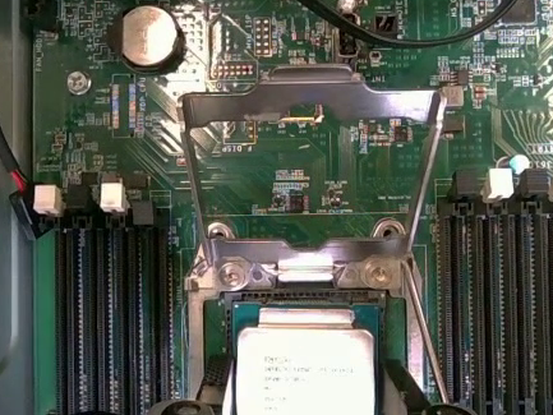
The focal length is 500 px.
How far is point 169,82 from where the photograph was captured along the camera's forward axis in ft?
0.553

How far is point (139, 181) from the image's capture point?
0.166 m

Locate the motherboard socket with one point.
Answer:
(207,330)

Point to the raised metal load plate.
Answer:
(307,113)

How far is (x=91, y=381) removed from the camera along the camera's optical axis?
162 millimetres

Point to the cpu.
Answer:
(304, 387)

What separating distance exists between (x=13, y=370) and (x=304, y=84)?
0.419ft

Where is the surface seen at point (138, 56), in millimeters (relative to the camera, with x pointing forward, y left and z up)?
(164, 45, 49)

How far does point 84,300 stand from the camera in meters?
0.163

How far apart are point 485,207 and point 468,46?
0.054 meters

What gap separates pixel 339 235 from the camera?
165 mm

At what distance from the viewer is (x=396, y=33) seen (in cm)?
16.2

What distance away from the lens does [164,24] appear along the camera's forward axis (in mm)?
165

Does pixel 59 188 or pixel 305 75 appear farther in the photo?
pixel 59 188

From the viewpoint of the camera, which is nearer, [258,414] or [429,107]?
[429,107]

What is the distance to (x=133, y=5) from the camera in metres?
0.169

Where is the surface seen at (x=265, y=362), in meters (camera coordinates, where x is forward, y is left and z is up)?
(0.153, 0.004, -0.048)

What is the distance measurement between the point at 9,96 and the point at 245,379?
117 millimetres

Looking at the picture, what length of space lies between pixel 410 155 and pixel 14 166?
0.411 ft
